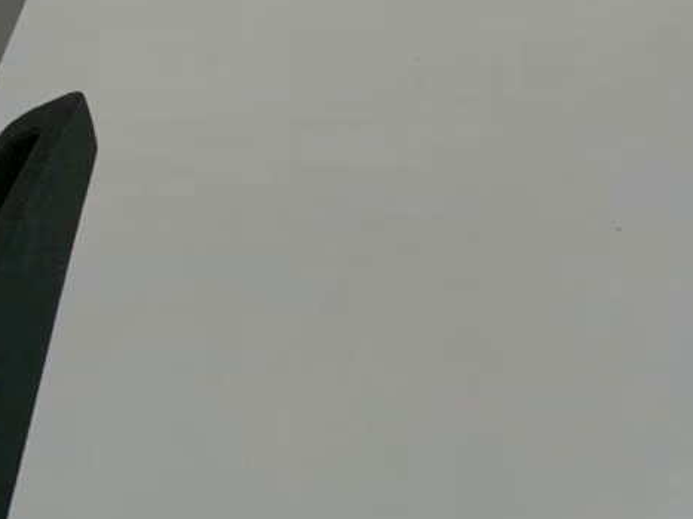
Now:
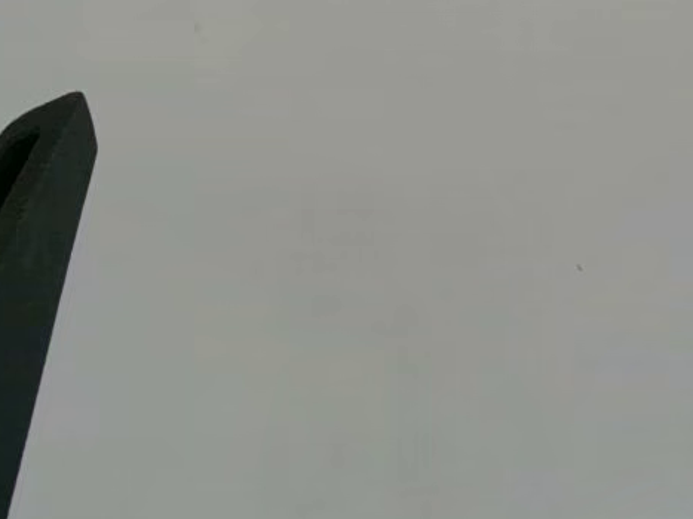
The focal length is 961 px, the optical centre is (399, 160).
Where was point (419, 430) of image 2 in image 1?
[479, 419]
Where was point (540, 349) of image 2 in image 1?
[590, 317]
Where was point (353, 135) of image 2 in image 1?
[377, 138]
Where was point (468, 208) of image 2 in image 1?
[499, 189]
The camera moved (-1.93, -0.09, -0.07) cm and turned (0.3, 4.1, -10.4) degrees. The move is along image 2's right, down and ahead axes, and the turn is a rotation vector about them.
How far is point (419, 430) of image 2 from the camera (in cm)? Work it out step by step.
Same point in image 1: (479, 419)
Lens distortion: small
With the camera's turn undone = (479, 419) rotated by (-0.3, -4.1, 10.4) degrees = (362, 428)
Disparity in x = 362 - 419 = -57 px
Pixels from centre = 362 - 399 = -37 px
Depth = (focal length · move right - pixels from centre · move ahead) / disparity = (961 · (-1.93) - (-37) · (-0.07)) / (-57) = (-1854.73 - 2.59) / (-57) = -1857.32 / (-57) = 32.6 cm
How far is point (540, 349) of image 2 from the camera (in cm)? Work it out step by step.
Same point in image 1: (590, 317)
Lens distortion: small
With the camera's turn undone = (590, 317) rotated by (-0.3, -4.1, 10.4) degrees = (488, 346)
Disparity in x = 488 - 540 = -52 px
Pixels from centre = 488 - 399 = 89 px
Depth = (focal length · move right - pixels from centre · move ahead) / disparity = (961 · (-1.93) - 89 · (-0.07)) / (-52) = (-1854.73 - (-6.23)) / (-52) = -1848.5 / (-52) = 35.5 cm
